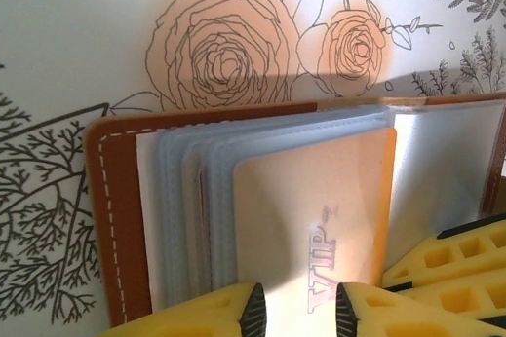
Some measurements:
How far is the orange credit card at pixel (308, 218) from where the picture was taken, in centimeters? Answer in JSON. -> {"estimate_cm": 9.6}
What horizontal-and-vertical displacement aligns the gripper with the orange credit card at pixel (308, 218), in centimeters? Answer in JSON. Use signs: + is left and down. -> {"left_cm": -0.2, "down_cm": -1.6}
